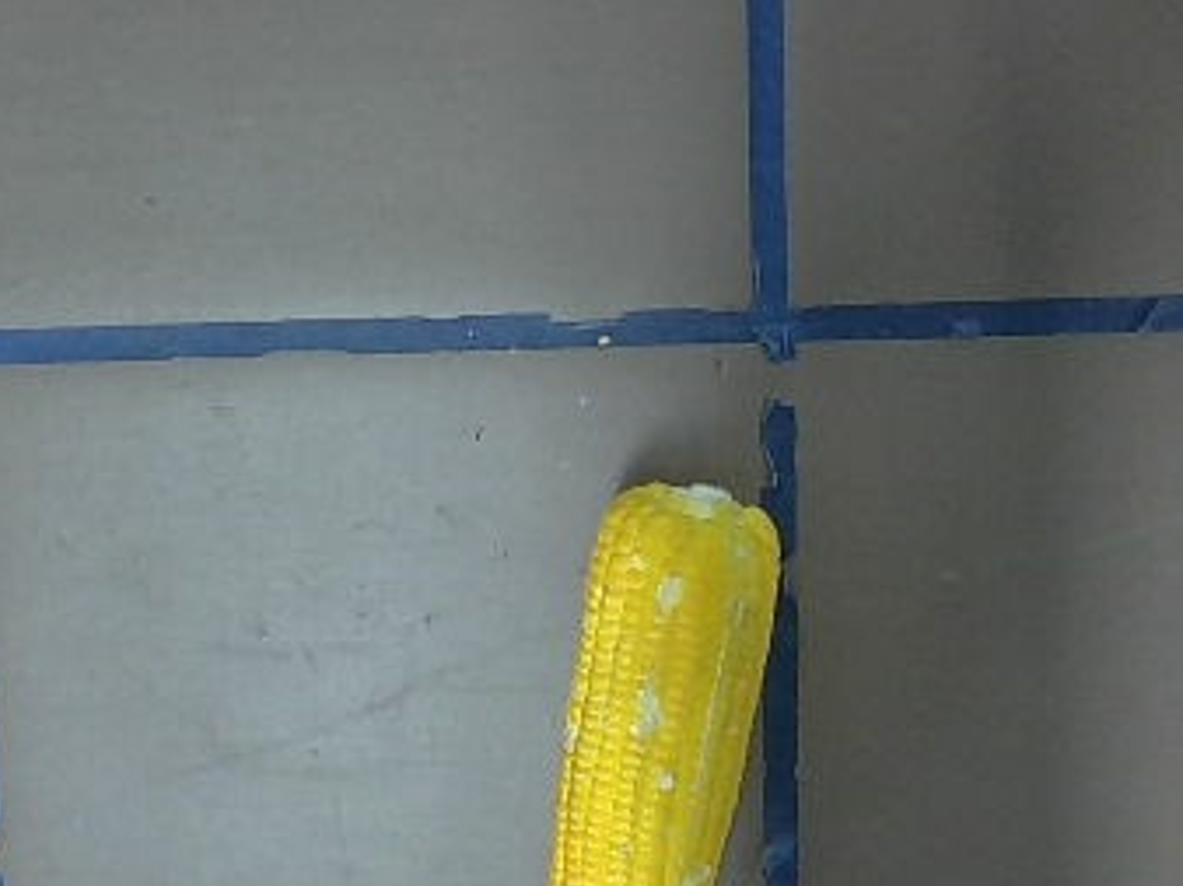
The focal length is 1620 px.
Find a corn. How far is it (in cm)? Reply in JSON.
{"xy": [677, 618], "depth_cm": 42.7}
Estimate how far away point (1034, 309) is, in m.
0.453
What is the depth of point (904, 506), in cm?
46.6
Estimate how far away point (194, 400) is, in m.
0.470
